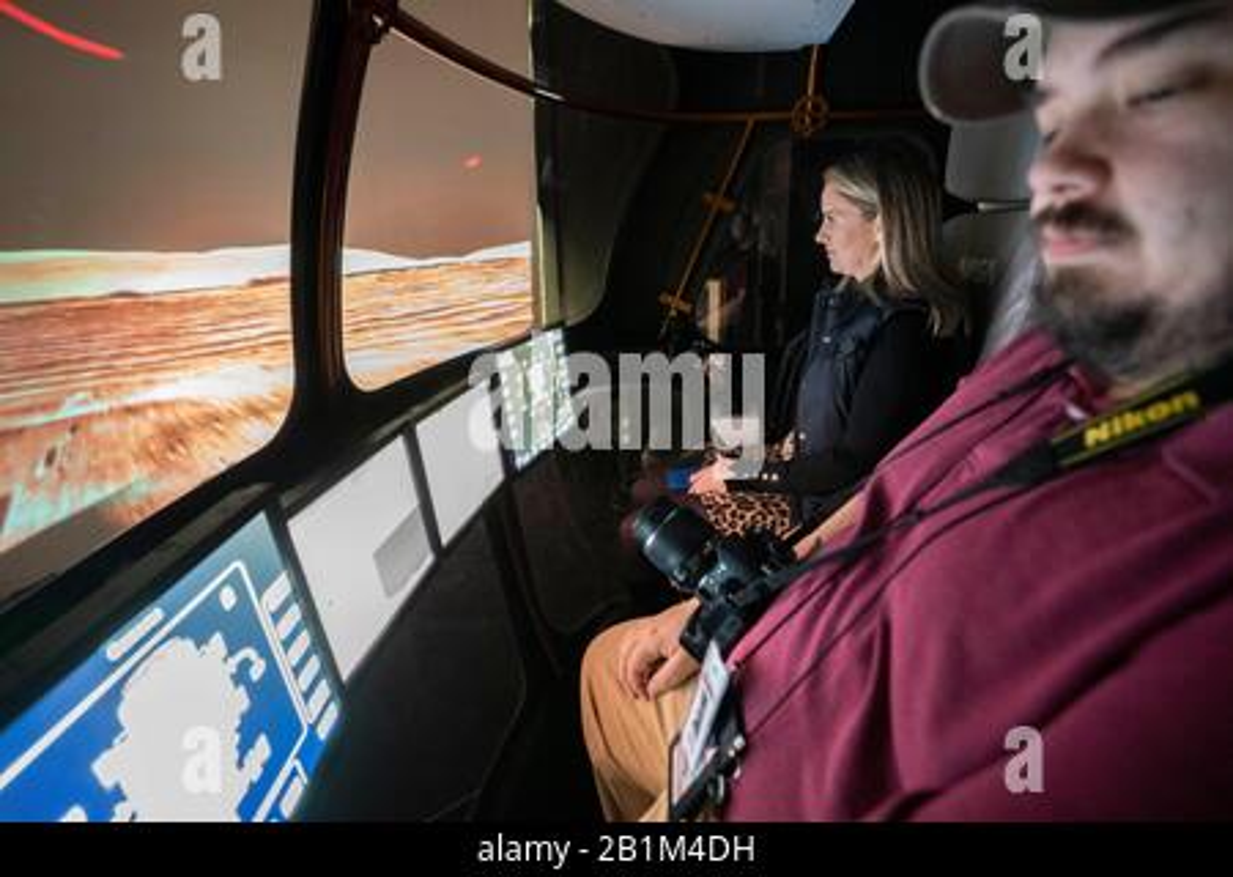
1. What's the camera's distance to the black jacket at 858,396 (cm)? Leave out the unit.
147.4
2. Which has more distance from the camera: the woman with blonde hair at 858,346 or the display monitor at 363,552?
woman with blonde hair
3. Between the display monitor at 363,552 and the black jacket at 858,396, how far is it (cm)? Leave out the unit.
96.1
